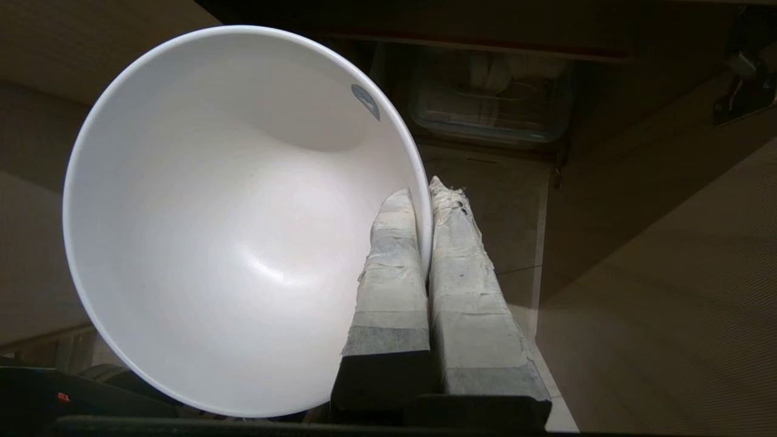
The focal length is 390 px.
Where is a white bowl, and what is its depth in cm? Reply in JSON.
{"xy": [231, 218], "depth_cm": 16.5}
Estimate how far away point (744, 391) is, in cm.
24.6
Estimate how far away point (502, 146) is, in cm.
91.8
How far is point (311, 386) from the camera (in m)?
0.13
